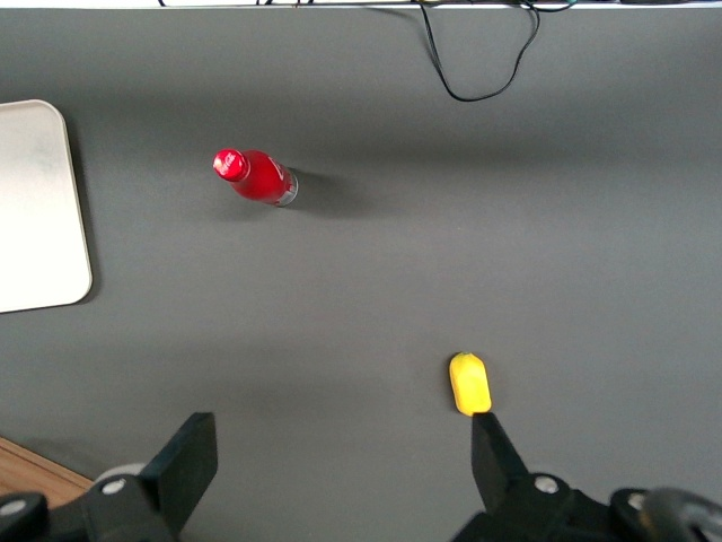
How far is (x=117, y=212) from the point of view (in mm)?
600

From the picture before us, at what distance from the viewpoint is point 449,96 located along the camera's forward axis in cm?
58.1

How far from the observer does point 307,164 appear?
0.591 m

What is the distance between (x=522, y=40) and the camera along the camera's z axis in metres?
0.575

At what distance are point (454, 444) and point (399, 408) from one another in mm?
93

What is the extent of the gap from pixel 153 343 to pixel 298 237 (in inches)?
9.77

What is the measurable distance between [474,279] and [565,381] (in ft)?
0.627

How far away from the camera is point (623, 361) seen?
24.34 inches

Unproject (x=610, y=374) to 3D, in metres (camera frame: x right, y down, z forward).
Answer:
(0.334, 0.147, 0.620)

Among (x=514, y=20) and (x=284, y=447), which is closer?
(x=514, y=20)

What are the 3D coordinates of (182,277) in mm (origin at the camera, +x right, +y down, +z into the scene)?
(-251, 13, 607)

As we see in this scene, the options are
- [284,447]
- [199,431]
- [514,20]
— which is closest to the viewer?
[199,431]

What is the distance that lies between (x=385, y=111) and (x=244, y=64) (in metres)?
0.190

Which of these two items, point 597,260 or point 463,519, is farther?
point 463,519

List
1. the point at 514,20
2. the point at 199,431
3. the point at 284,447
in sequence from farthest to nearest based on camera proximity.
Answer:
1. the point at 284,447
2. the point at 514,20
3. the point at 199,431

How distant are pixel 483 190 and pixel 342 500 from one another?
47.8 cm

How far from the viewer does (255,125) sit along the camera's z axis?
587 millimetres

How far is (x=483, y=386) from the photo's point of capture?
1.904 feet

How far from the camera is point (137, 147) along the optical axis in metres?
0.591

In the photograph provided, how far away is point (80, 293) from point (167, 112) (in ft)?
0.878

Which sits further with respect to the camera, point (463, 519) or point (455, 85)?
point (463, 519)

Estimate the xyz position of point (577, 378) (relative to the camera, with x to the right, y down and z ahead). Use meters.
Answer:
(0.288, 0.153, 0.620)

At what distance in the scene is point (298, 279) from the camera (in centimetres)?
60.7
